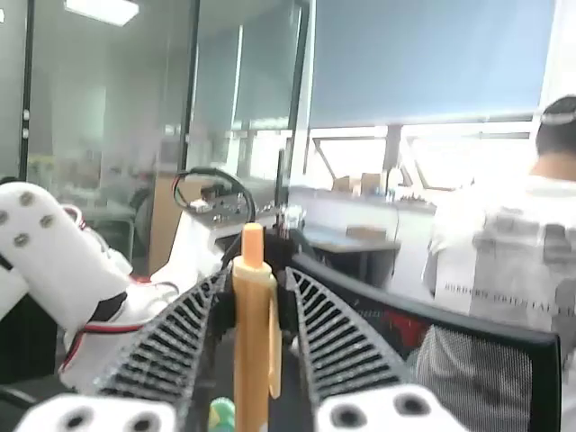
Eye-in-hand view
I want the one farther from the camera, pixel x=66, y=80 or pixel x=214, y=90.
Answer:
In this photo, of pixel x=66, y=80 and pixel x=214, y=90, the more distant one is pixel x=214, y=90.
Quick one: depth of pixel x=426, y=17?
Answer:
The distance between the camera and pixel x=426, y=17 comes out to 7.5 ft.
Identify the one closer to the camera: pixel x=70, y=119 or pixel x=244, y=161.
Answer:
Depth-wise, of pixel x=70, y=119 and pixel x=244, y=161, the nearer is pixel x=70, y=119.
